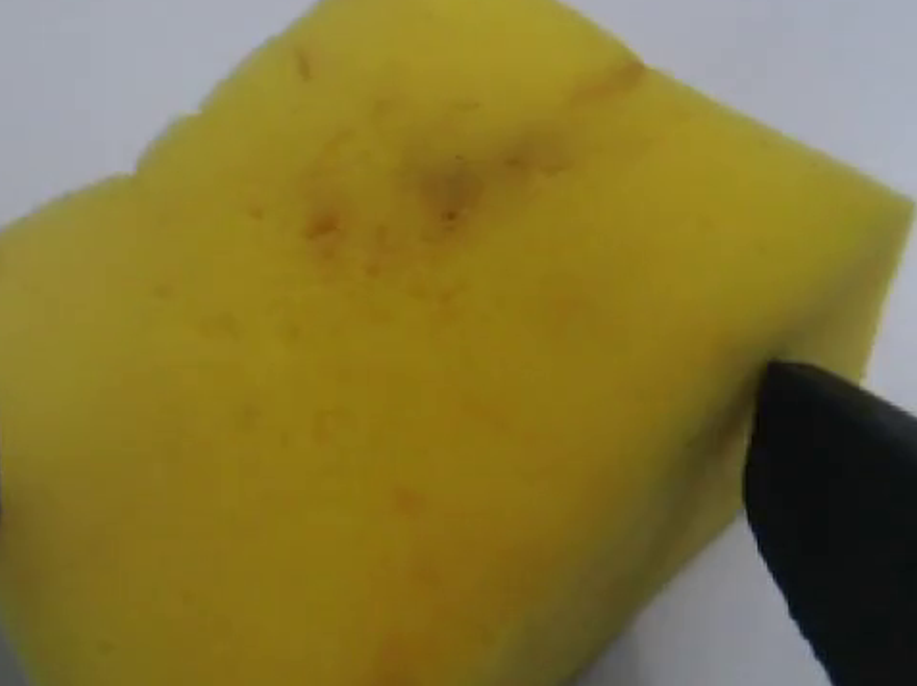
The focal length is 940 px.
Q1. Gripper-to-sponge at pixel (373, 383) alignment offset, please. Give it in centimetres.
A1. Left 0.0 cm, up 0.7 cm

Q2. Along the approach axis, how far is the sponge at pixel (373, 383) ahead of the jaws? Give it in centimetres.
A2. ~1.0 cm

